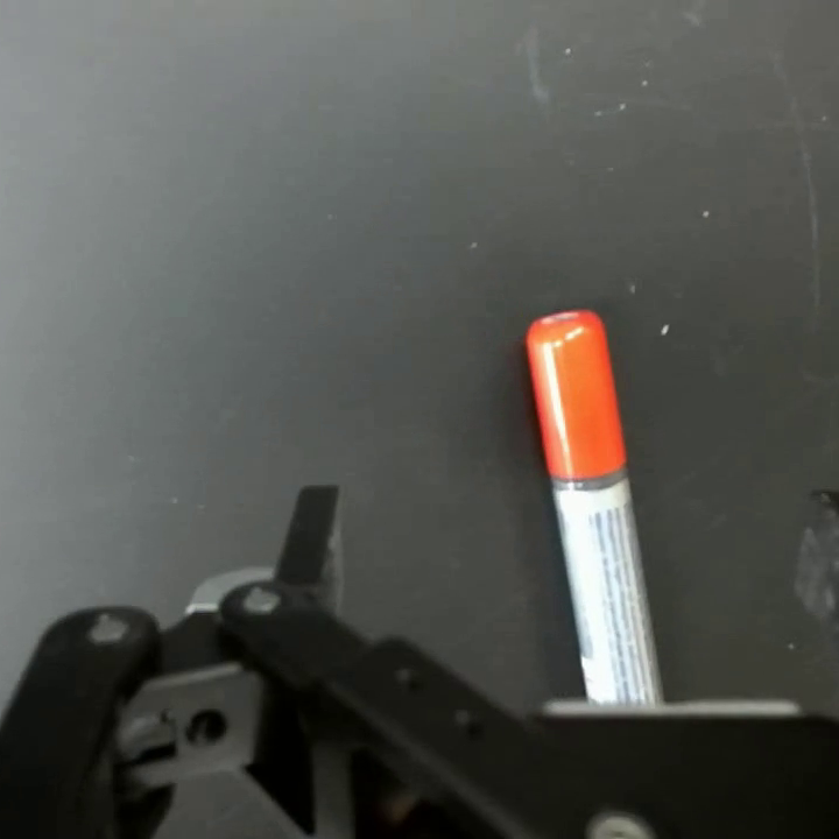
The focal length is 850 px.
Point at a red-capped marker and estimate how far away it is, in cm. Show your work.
Position in the image: (564, 339)
Endpoints: (558, 516), (631, 504)
Apparent size = √((631 − 558)² + (516 − 504)²) = 74 px
Physical size ≈ 1.7 cm
Depth = focal length × physical size / apparent size = 850 × 1.7 / 74 = 19.5 cm
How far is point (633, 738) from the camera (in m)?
0.092
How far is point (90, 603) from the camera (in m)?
0.208
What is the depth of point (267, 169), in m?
0.190
